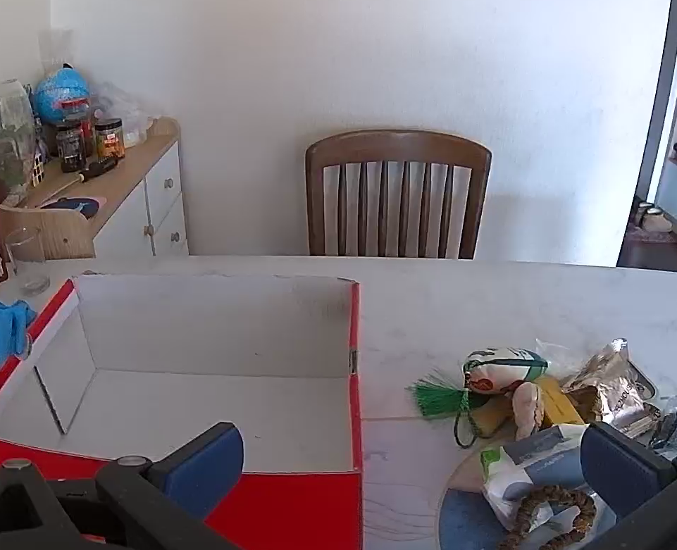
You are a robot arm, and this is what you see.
Can you see a red cardboard box? Yes or no?
Yes
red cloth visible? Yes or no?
No
Find a wooden chair and give the pixel.
(x=399, y=194)
Need depth of the white marble worktop at (x=560, y=303) from the camera. Report lengths in millimetres.
630
Work out how far the point at (x=540, y=119) is from the camera's viewpoint. Report lengths in millimetres.
1291
